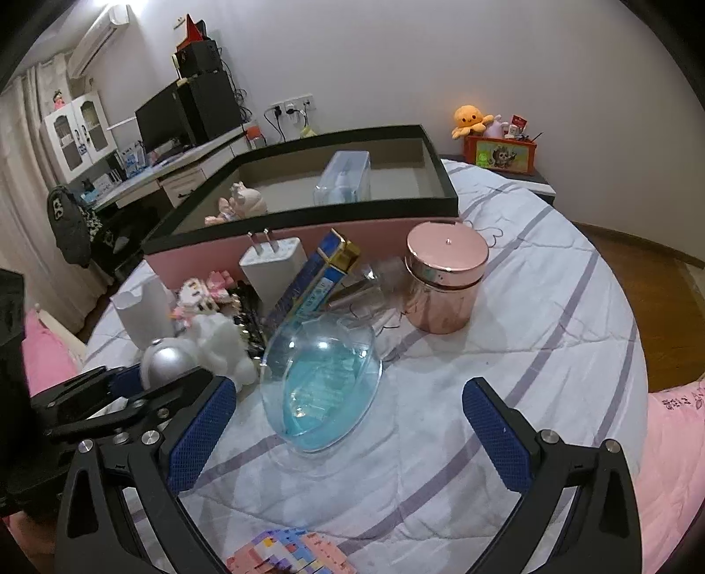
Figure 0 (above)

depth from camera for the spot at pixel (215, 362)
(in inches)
5.1 inches
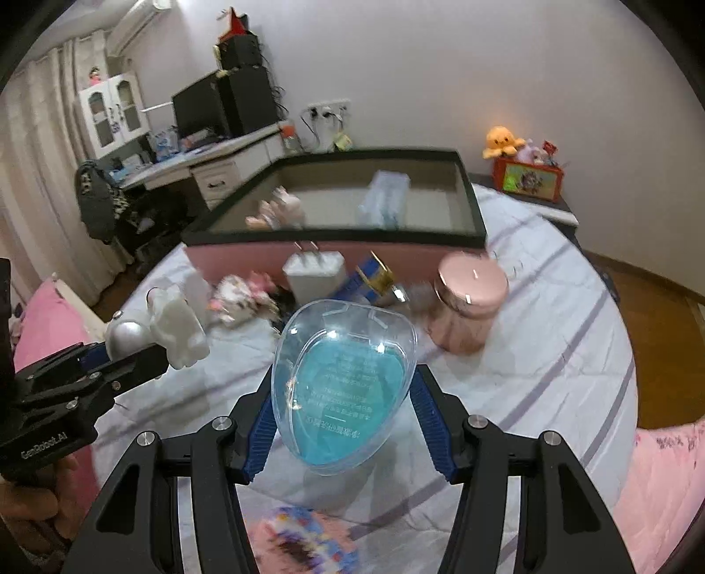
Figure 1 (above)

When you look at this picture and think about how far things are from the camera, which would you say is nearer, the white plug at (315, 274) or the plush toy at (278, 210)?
The white plug
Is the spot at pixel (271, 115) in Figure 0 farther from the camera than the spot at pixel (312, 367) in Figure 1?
Yes
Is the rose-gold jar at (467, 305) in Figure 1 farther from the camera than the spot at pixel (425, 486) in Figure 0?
Yes
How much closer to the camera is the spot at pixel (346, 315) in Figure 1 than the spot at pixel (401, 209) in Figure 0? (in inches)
1.1 inches
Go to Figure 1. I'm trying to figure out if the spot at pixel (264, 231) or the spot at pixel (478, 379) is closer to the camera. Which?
The spot at pixel (478, 379)
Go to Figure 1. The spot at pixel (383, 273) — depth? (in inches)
6.4 inches
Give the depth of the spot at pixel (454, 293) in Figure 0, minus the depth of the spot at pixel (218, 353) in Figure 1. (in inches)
-2.6 inches
